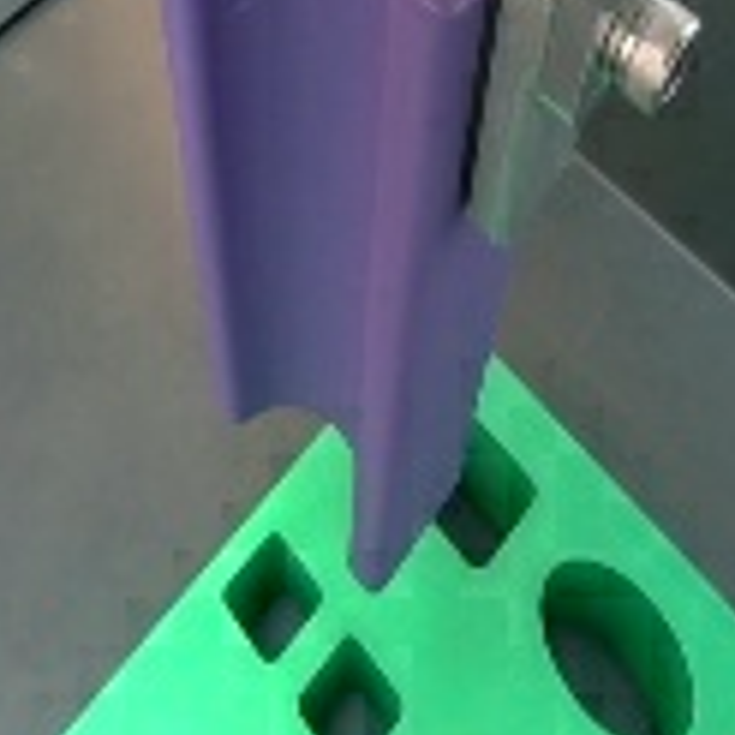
Prompt: In this photo, does the spot at pixel column 146, row 558 lie less than 80 cm from the point the shot was taken from?
Response: yes

Prompt: How far is the spot at pixel column 696, row 606 away from the spot at pixel column 427, row 451 (centimetres)?
Response: around 18.1 cm

Prompt: Is the spot at pixel column 212, row 277 nearer the camera than the spot at pixel column 708, row 522, or is it the reverse?
Response: the spot at pixel column 212, row 277

Prompt: Can you tell how far the spot at pixel column 696, row 606 is from the camera (centimetres)?
Response: around 33.6 cm

Prompt: How far apart are the spot at pixel column 212, row 277 and the spot at pixel column 708, row 522 in real space, point to point (centimetres)?
Response: around 27.4 cm

Prompt: Check whether the distance from the camera to the spot at pixel column 714, row 660 exceeds 60 cm.
Response: no

Prompt: Range to the spot at pixel column 427, row 451 (centimetres)?
Response: around 19.4 cm

Prompt: Does the gap between the lens and the spot at pixel column 702, row 678 exceed 15 cm?
Response: yes

